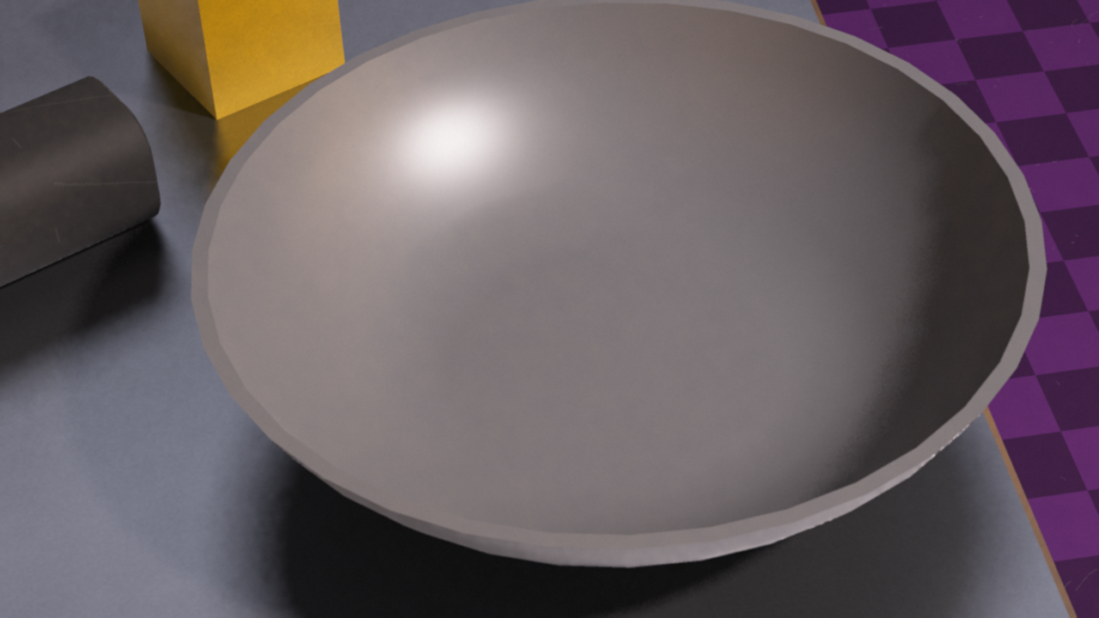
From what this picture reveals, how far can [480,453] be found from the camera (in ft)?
1.458

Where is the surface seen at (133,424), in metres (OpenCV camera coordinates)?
(-0.078, 0.022, 0.459)

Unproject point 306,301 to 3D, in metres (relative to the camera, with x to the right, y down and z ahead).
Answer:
(-0.046, -0.001, 0.460)

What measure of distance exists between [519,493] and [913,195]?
98 mm

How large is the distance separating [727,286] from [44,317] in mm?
134

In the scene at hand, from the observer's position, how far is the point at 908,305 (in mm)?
458

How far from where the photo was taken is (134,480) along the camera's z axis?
448 millimetres

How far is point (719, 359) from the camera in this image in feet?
1.512

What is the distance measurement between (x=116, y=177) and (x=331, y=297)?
55mm

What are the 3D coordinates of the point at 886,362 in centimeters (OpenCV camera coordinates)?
(6.2, 1.0, 45.2)

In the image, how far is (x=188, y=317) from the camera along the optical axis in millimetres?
481

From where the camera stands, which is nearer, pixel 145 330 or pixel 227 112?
pixel 145 330

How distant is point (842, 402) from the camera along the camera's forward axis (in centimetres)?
44.9

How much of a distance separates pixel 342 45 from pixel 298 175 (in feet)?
0.241

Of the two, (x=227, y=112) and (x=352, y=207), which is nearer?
(x=352, y=207)

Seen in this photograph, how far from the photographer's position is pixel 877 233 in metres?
0.472

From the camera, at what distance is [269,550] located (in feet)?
1.424

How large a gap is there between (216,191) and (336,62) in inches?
3.63

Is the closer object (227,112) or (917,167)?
(917,167)

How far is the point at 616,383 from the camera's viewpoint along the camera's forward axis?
45.7 cm
